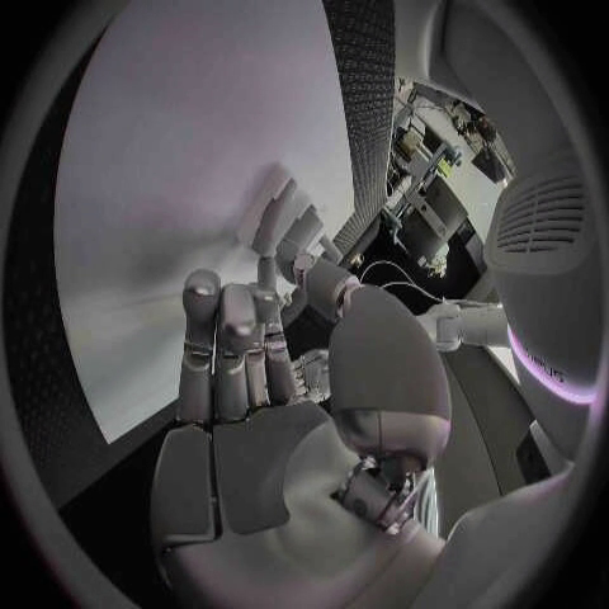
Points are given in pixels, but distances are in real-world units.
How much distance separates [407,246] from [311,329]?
0.942m

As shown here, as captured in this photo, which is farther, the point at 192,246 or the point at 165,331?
the point at 165,331

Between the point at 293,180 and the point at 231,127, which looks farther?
the point at 293,180

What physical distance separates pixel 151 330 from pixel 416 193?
136.8cm

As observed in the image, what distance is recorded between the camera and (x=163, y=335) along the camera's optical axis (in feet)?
0.384

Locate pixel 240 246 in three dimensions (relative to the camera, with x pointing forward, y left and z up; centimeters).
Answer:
(13.2, 4.9, 3.7)

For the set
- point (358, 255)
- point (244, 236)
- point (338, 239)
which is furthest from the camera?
point (358, 255)

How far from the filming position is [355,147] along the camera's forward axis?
16.2 cm

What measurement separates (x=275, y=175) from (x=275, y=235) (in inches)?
1.37

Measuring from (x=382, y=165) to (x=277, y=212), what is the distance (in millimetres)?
293

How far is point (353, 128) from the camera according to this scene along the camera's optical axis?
0.431 feet

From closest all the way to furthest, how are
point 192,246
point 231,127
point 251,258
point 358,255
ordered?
point 231,127 → point 192,246 → point 251,258 → point 358,255

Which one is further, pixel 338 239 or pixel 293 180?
pixel 338 239

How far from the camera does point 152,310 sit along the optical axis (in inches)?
3.64

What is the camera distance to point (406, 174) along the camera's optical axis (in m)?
1.309

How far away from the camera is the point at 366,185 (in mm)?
286

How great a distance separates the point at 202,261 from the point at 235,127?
0.245 feet

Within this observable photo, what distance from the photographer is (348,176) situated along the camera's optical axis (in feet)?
0.632

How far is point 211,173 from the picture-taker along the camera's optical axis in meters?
0.070

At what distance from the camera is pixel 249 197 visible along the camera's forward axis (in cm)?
10.2

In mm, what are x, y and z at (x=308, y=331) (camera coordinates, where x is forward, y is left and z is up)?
(1380, -74, -183)

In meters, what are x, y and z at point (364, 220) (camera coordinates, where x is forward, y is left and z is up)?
(0.504, -0.209, 0.216)

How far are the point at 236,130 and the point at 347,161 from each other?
143mm
